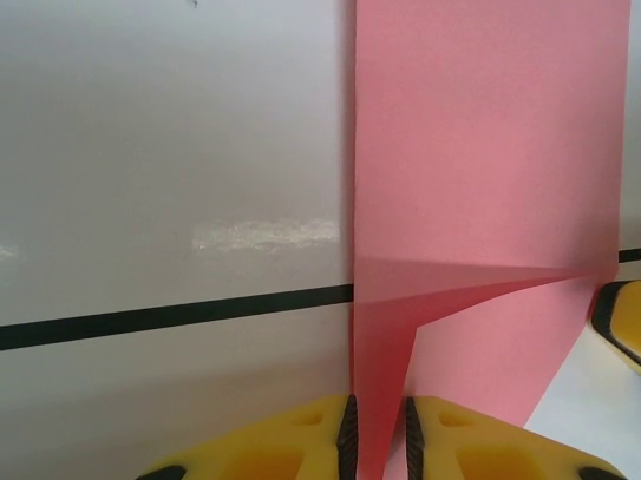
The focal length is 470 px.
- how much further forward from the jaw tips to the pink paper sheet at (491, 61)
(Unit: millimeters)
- roughly 60mm
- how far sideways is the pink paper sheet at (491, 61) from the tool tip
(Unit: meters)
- right: 0.028m
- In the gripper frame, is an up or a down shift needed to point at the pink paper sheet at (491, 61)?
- up
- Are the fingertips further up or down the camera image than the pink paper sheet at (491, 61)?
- down
